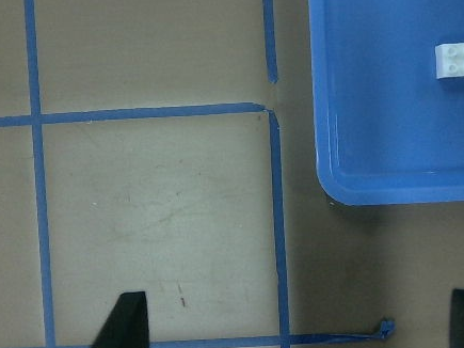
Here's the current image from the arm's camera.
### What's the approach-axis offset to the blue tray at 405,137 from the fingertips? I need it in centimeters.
Approximately 33.8 cm.

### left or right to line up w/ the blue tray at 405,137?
Right.

